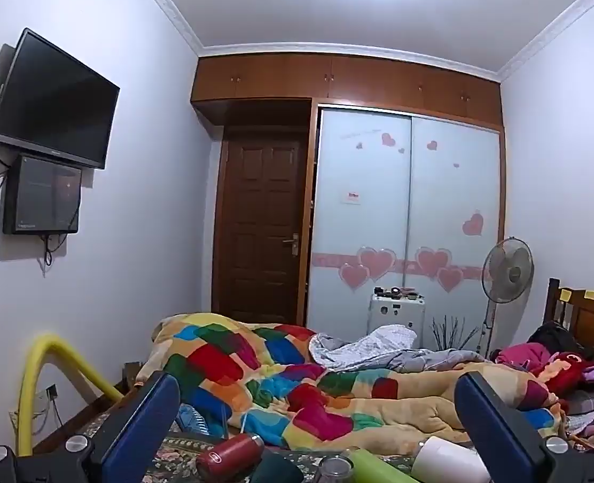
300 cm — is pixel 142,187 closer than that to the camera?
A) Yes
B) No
A
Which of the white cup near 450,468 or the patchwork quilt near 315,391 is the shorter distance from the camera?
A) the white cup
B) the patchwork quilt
A
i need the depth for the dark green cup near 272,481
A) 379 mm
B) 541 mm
A
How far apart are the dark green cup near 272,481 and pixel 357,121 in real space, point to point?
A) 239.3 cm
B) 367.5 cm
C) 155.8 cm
A
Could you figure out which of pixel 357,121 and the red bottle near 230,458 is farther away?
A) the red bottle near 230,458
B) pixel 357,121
B
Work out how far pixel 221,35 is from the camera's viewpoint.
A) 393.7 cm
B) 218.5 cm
B
